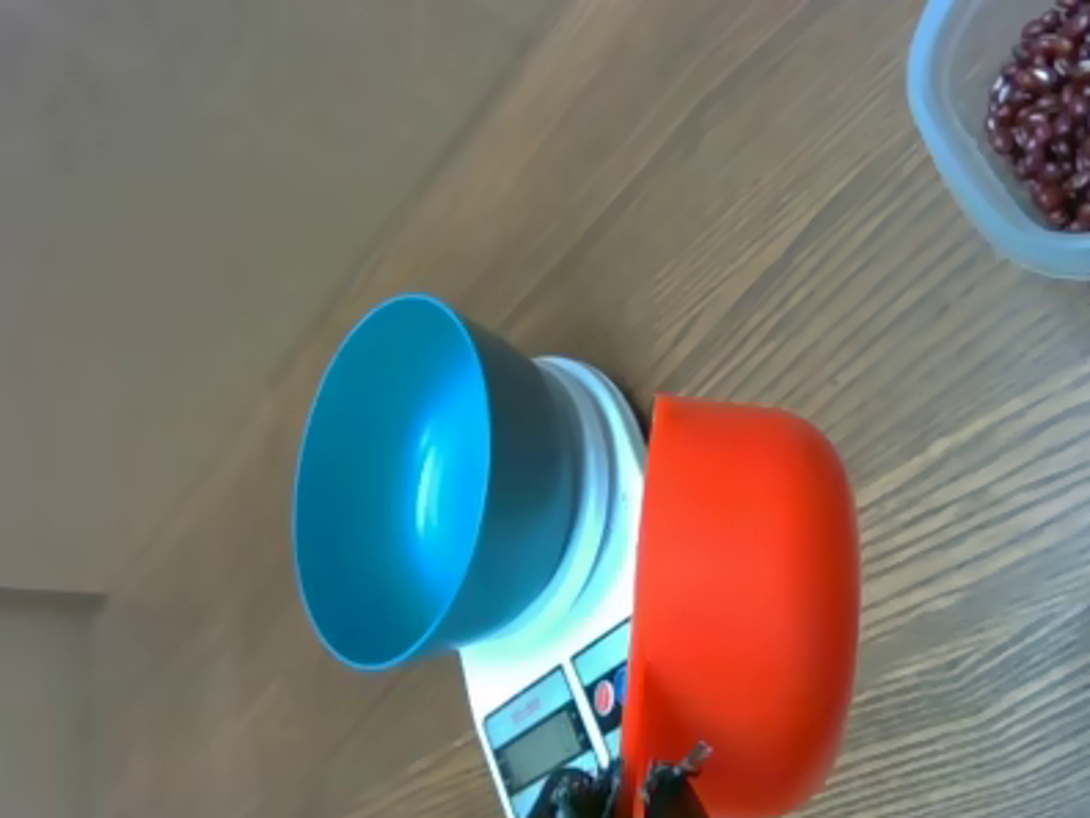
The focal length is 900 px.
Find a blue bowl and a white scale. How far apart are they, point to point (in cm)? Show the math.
Blue bowl: pixel (439, 444), depth: about 46.5 cm
White scale: pixel (549, 670), depth: about 42.0 cm
Gap across the image: about 12.5 cm
Depth gap = 46.5 - 42.0 = 4.5 cm
Distance = sqrt(gap across the image^2 + depth gap^2) = sqrt(12.5^2 + 4.5^2) = 13.3 cm
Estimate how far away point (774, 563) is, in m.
0.11
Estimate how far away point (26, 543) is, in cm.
83.7
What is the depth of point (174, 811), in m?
0.76
